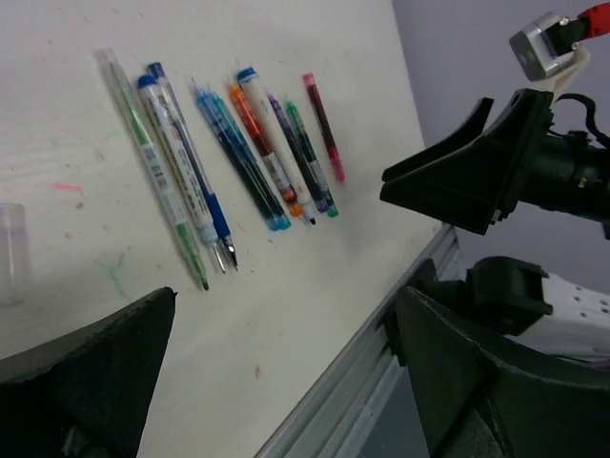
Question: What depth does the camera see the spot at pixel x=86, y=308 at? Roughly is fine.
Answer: Roughly 7 inches.

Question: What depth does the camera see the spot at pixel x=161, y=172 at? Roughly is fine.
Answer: Roughly 8 inches.

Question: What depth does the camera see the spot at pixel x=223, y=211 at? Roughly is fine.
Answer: Roughly 10 inches.

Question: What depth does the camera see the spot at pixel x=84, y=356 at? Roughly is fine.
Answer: Roughly 3 inches.

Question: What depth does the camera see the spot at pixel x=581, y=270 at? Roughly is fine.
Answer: Roughly 26 inches.

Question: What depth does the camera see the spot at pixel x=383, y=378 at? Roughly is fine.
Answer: Roughly 16 inches.

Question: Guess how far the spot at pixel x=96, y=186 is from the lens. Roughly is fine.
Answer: Roughly 7 inches from the viewpoint.

